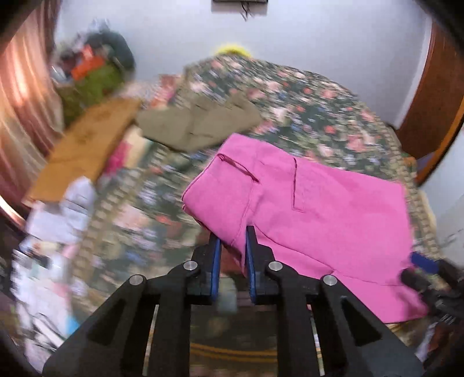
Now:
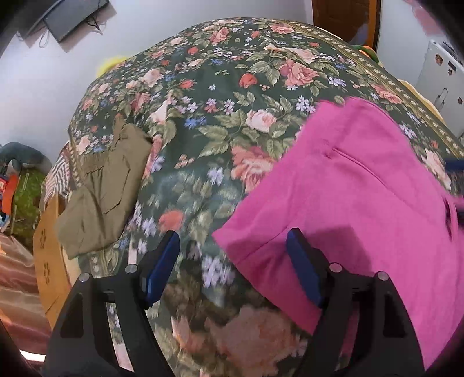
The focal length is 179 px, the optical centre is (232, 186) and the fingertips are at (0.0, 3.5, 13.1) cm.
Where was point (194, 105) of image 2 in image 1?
[299, 121]
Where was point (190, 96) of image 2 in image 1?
[300, 116]
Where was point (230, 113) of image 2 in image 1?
[313, 138]
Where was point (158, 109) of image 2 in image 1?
[277, 109]
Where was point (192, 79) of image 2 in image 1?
[303, 108]
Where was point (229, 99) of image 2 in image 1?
[315, 131]
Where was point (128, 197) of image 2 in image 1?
[221, 138]
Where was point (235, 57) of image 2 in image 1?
[331, 114]
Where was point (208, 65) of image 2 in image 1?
[314, 107]
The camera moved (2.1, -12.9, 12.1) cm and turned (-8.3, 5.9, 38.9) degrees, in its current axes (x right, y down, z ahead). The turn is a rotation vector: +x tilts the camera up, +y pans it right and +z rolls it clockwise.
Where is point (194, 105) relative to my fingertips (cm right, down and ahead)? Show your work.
Same point in image 1: (299, 121)
Lens distortion: too large to triangulate
Depth by eye ≈ 20.3 cm
Right of the camera ≈ -4.8 cm
Down from the camera ≈ -10.2 cm
Offset = (right, down, depth) - fingertips = (-4.8, -10.2, 20.3) - (0.0, 3.5, 13.1) = (-4.8, -13.7, 7.2) cm
Is that point where the fingertips would close? no
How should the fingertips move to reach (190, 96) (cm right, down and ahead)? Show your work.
Same point in image 1: (300, 116)
Lens distortion: too large to triangulate
Depth by eye ≈ 20.9 cm
Right of the camera ≈ -5.6 cm
Down from the camera ≈ -11.9 cm
Offset = (right, down, depth) - fingertips = (-5.6, -11.9, 20.9) - (0.0, 3.5, 13.1) = (-5.6, -15.4, 7.8) cm
Is that point where the fingertips would close? no
